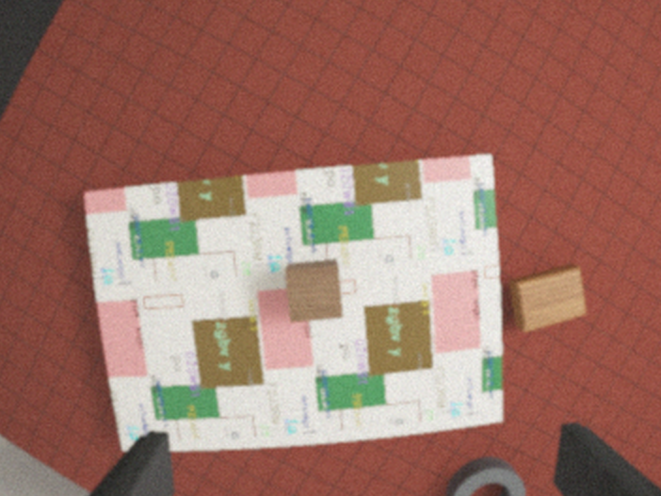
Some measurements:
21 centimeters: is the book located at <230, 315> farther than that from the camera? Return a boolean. True
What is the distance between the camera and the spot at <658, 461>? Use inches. Maybe 15.5 inches.
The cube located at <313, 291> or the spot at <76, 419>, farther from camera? The spot at <76, 419> is farther.
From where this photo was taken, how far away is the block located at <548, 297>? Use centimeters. That's 35.7 centimeters.
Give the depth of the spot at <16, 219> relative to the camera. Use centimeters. About 35.8 centimeters from the camera.
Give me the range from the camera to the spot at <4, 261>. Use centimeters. Its depth is about 36.1 centimeters.
